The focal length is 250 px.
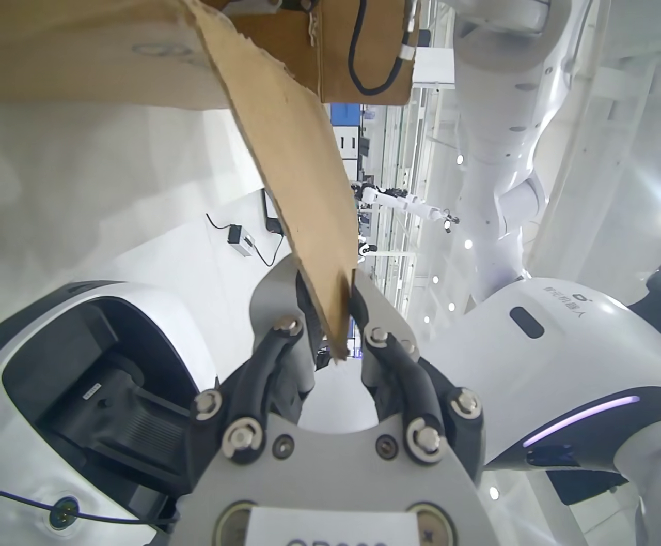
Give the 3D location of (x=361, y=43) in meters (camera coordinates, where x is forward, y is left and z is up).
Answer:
(0.247, -0.025, 0.241)

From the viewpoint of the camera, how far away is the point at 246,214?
1905mm

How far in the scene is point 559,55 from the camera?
7.20 inches

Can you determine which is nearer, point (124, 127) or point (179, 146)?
point (124, 127)

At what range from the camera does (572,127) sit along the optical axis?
4.324 m

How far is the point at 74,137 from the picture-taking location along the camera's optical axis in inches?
6.53

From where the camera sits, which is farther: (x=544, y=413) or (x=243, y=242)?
(x=243, y=242)

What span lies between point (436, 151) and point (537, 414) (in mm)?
8667

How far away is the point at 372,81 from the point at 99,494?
83.3 centimetres

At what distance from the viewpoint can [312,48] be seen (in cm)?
25.4

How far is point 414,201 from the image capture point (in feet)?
7.163

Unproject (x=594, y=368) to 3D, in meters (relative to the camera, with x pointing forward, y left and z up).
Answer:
(0.277, -0.313, -0.117)

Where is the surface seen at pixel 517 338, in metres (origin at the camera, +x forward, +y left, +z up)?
(0.361, -0.269, -0.099)

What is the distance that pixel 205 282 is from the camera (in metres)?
1.413

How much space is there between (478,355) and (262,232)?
2.126 metres

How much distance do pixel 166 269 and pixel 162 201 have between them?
1.029m

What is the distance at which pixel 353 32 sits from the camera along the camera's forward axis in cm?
24.3

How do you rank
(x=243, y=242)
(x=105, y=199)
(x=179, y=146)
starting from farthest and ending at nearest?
(x=243, y=242) → (x=179, y=146) → (x=105, y=199)

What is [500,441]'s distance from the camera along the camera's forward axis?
32.5 centimetres

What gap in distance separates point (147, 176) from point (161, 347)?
538 mm

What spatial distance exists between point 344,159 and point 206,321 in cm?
238.5

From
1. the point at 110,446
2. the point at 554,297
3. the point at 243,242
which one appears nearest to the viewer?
the point at 554,297
